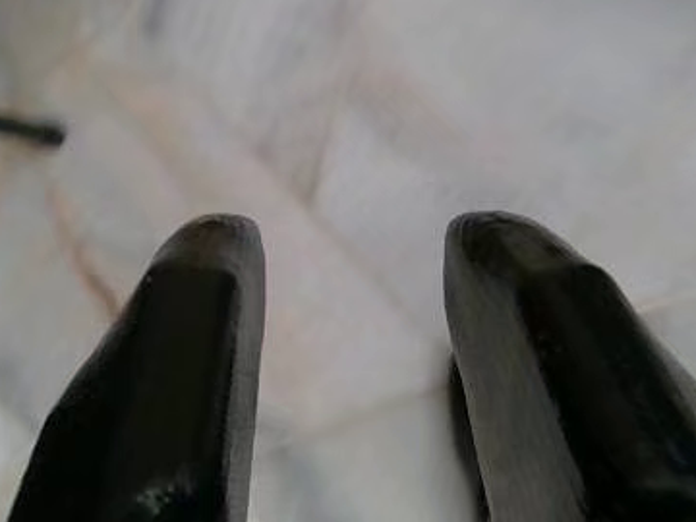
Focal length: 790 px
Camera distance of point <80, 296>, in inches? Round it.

About 28 in.

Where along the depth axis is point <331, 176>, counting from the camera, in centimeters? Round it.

About 69 cm.

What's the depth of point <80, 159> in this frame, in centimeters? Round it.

About 74 cm.

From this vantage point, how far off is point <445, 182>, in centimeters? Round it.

About 68 cm.

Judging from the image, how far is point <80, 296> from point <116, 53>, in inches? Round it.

About 9 in.

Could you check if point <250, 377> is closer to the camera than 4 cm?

Nope.

